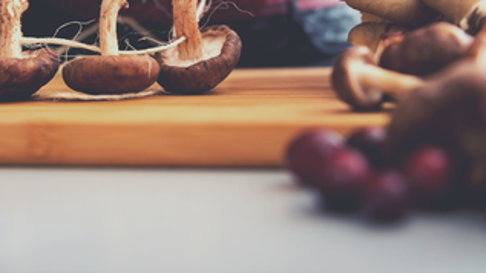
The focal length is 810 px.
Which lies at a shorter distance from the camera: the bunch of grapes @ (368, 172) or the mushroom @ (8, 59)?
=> bunch of grapes
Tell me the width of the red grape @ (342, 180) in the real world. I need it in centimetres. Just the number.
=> 2.2
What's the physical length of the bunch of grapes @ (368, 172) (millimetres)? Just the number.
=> 63
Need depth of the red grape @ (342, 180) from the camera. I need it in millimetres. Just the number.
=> 299
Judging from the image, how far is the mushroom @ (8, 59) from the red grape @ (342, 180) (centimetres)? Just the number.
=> 22.8
